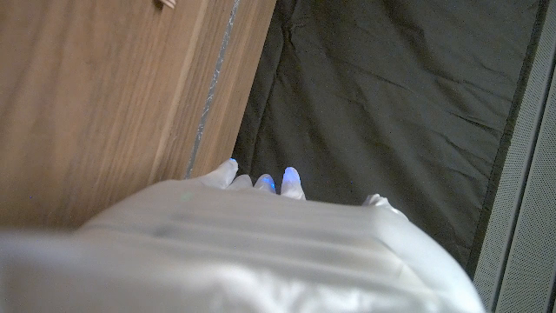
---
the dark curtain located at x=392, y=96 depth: 58.3 centimeters
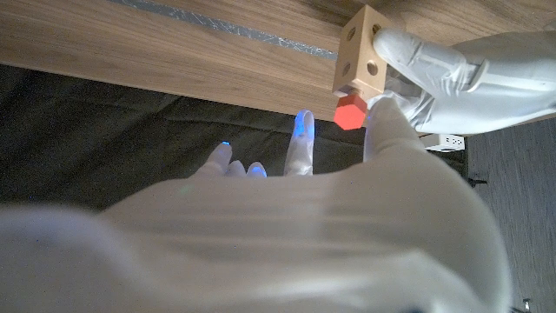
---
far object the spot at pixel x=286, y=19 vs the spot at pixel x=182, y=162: the spot at pixel x=182, y=162
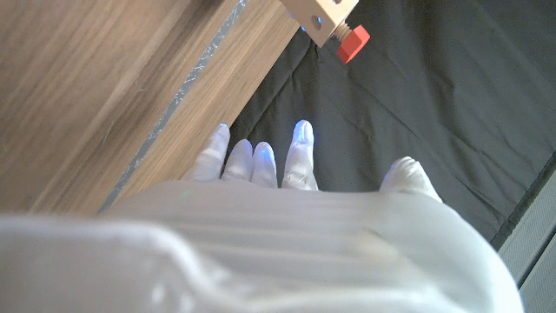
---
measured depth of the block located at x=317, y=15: 15.0 centimeters
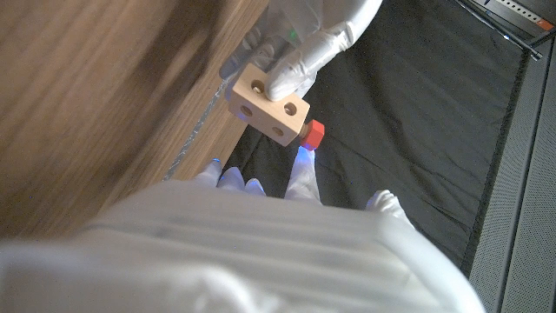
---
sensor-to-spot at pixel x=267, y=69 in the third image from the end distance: 38.2 centimeters
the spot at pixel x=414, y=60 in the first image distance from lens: 59.4 centimeters
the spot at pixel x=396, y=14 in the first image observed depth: 59.0 centimeters
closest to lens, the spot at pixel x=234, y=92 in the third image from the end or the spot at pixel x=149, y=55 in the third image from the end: the spot at pixel x=149, y=55 in the third image from the end
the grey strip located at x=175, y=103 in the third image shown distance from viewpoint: 27.5 centimeters
